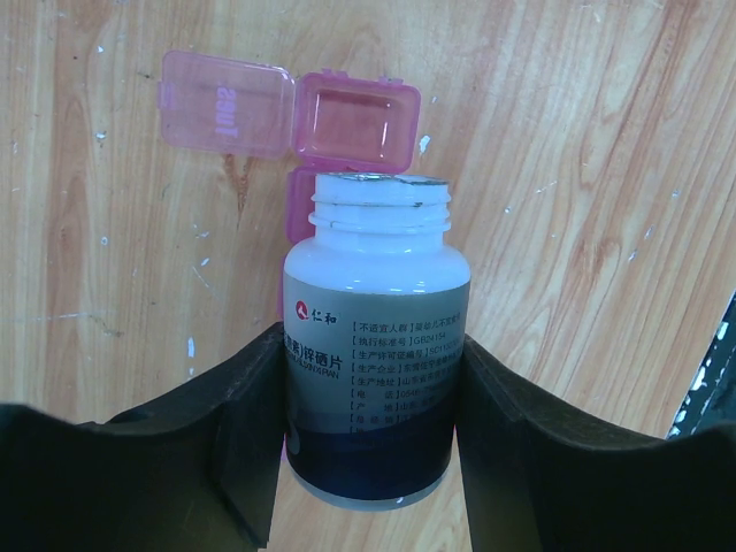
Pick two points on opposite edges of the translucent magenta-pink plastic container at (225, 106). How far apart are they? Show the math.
Physical span ≈ 8.4 cm
Opposite edges: (159, 98), (416, 132)
Apparent span = √((416 − 159)² + (132 − 98)²) = 259 px
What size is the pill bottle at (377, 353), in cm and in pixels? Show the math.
Physical span ≈ 8.4 cm
Opposite edges: (377, 174), (377, 510)
Apparent span = 510 − 174 = 336 px
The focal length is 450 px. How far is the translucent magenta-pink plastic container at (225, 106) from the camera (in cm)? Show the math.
Distance = focal length × physical span ÷ apparent span = 450 × 8.4 ÷ 259 = 14.6 cm
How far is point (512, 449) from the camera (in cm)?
7.9
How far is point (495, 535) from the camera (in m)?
0.09
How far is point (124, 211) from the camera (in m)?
0.17
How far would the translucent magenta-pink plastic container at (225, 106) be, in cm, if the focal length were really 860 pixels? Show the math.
Distance = focal length × physical span ÷ apparent span = 860 × 8.4 ÷ 259 = 27.9 cm
